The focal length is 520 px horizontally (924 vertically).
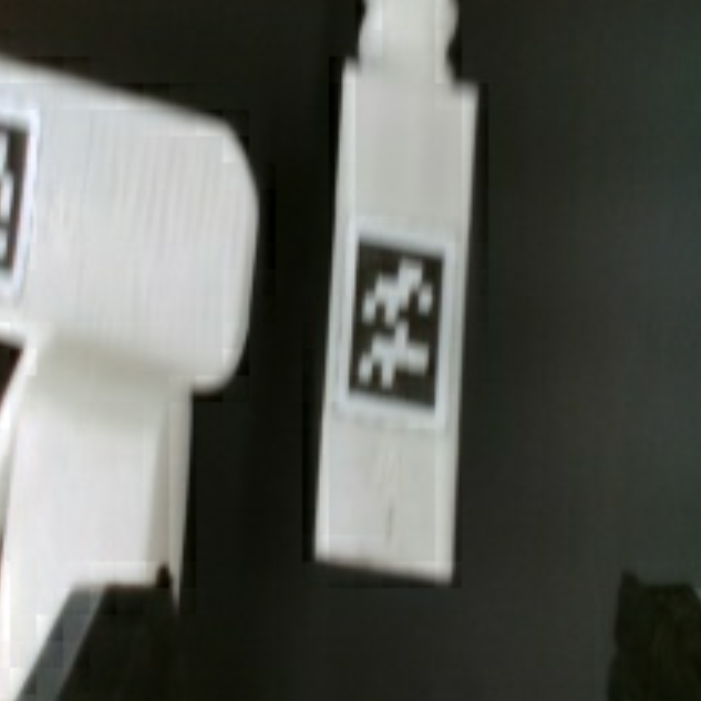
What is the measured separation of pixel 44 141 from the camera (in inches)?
4.94

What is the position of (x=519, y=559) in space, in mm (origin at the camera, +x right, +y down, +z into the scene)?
(47, 32, 144)

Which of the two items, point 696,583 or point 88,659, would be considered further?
point 696,583

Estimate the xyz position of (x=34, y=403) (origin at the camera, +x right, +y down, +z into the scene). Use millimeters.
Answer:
(-68, 6, 115)

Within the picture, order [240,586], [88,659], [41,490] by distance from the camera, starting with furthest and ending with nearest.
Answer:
1. [240,586]
2. [41,490]
3. [88,659]

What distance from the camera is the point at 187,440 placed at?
0.133m

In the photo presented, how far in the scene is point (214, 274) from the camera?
12.6 centimetres

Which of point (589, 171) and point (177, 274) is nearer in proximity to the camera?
point (177, 274)

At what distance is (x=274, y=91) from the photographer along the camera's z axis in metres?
0.147

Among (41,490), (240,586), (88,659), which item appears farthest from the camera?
(240,586)

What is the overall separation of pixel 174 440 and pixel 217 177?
0.037 metres

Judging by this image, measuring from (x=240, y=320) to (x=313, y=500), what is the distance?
3.5 cm

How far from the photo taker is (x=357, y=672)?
141 mm

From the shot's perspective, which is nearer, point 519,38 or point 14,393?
point 14,393

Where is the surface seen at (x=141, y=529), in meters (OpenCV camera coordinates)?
(-0.045, 0.022, 0.115)

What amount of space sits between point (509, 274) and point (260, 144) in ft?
0.239

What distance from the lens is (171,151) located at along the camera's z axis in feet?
0.415

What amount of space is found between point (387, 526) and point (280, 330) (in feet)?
0.157

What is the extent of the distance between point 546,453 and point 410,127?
0.066m

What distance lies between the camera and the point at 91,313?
12.4 cm

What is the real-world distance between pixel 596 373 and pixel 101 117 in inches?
5.28

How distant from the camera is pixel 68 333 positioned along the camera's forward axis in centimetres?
12.3

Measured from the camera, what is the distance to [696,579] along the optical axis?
0.144 m
